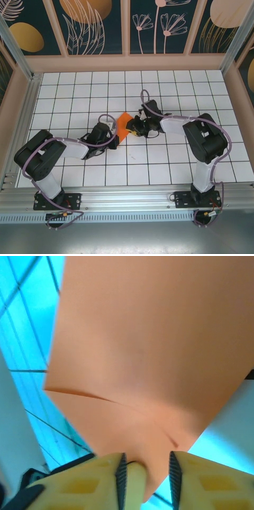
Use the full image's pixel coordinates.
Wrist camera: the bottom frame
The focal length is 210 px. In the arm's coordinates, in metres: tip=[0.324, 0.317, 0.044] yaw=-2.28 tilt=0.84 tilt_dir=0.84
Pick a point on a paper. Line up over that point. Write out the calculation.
Paper: at (175, 341)
Spot straight below the gripper: (189, 433)
Gap right in the picture ~ -0.009 m
Gap up in the picture ~ 0.048 m
Picture right, in the arm's axes = (cos(yaw), sin(yaw)) = (cos(-2.28), sin(-2.28)) = (-0.651, -0.759)
Picture up, in the arm's axes = (-sin(yaw), cos(yaw)) = (0.759, -0.651)
Move = gap right * picture right + gap up * picture up = -0.009 * (-0.651, -0.759) + 0.048 * (0.759, -0.651) = (0.042, -0.024) m
Target = tip + move = (0.324, 0.317) + (0.042, -0.024) = (0.366, 0.293) m
Length of the move = sqrt(0.042**2 + (-0.024)**2) = 0.048 m
Lined up before the move (within 0.02 m)? 0.048 >= 0.02, so no
